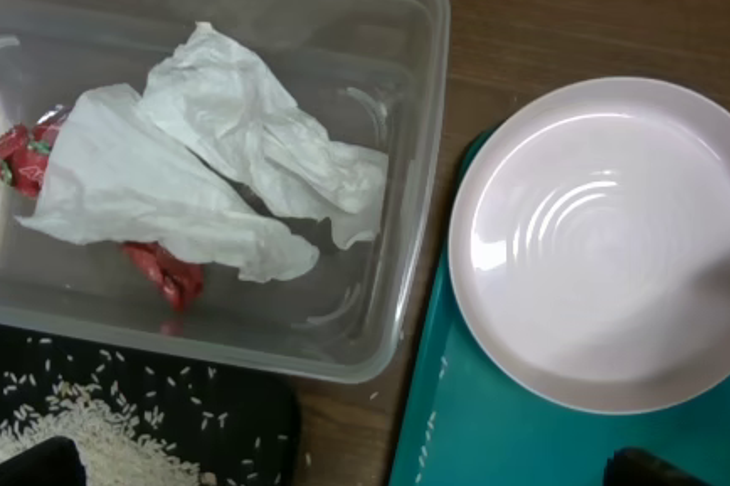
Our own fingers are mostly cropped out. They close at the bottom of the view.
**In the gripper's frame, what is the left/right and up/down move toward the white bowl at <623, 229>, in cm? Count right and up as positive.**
16.4, -4.5

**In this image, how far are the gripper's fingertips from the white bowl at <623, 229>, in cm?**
28.7

